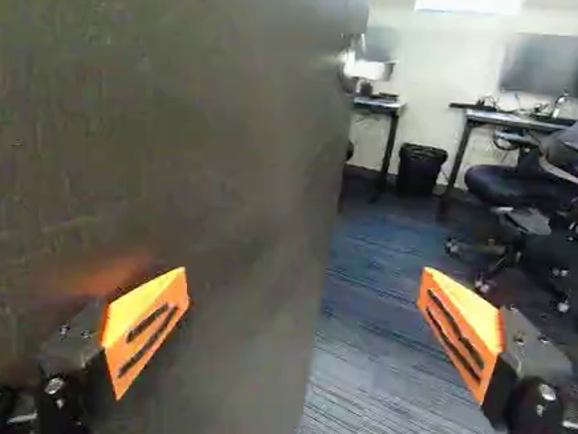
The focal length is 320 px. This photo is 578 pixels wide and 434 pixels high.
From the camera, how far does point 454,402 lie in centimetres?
105.3

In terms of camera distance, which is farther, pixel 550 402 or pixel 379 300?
pixel 379 300

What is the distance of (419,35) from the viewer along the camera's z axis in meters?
2.38

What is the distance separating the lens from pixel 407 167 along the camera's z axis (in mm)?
2601

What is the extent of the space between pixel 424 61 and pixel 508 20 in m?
0.58

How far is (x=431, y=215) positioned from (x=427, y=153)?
0.54 meters

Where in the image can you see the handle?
(358, 69)

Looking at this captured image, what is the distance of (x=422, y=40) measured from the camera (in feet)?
7.82

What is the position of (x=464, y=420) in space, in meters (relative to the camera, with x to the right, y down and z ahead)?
(0.556, 0.643, 1.005)

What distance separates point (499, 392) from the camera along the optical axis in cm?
11.4

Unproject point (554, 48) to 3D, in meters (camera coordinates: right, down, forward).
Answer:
(1.719, -1.090, 1.945)

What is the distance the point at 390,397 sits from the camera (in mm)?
1054

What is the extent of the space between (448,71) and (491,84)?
0.32 m

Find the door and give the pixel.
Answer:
(96, 74)

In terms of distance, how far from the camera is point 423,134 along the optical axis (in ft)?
8.70

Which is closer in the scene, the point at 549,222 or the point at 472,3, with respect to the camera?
the point at 549,222

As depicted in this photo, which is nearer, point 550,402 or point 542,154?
point 550,402

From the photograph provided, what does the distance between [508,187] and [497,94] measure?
50.86 inches

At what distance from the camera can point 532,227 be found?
4.863 feet
